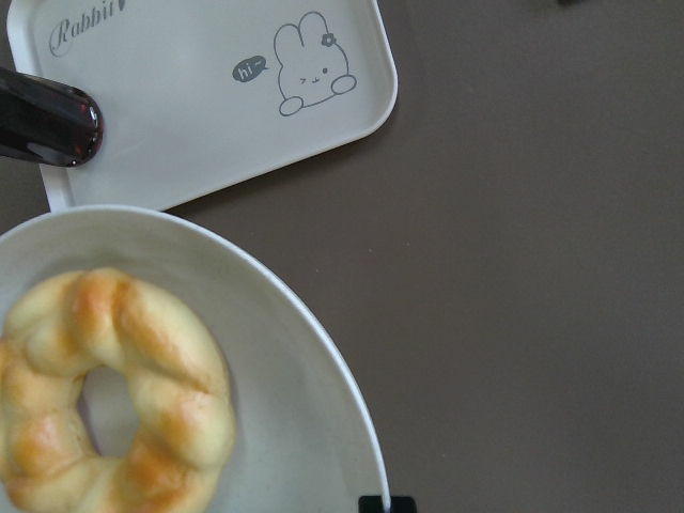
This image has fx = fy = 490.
[INFO] sensor-to-point (532,71) distance: 0.305 metres
[INFO] farther object (point (404,389) | point (269,398)): point (404,389)
[INFO] point (258,109) depth: 0.363 metres
[INFO] camera range to point (283,183): 0.362 metres
[INFO] point (127,279) observed depth: 0.192 metres
[INFO] point (362,281) depth value: 0.346 metres
[INFO] point-to-point distance point (269,398)–point (127,279): 0.072 metres
